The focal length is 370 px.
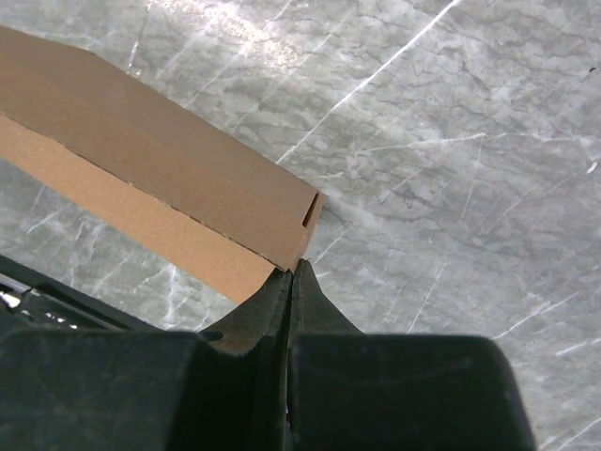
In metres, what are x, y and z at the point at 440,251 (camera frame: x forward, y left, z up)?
(0.291, -0.105, -0.022)

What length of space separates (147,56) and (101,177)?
0.164 meters

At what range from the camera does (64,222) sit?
30.6 cm

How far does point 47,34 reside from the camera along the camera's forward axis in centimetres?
26.8

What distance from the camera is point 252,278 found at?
151mm

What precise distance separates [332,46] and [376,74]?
0.036m

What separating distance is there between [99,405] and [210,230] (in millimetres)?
118

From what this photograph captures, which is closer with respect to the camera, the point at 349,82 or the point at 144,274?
the point at 349,82

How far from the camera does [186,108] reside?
0.902 feet

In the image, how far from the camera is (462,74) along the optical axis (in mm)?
257

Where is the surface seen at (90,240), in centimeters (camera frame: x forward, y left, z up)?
(30.9, 18.2, -1.4)

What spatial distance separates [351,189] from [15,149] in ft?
0.667

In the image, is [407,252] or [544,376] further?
[544,376]

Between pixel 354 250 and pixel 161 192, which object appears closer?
pixel 161 192

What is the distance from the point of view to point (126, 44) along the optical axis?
26.6 centimetres

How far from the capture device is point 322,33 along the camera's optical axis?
0.256 metres

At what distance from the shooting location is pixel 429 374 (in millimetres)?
31
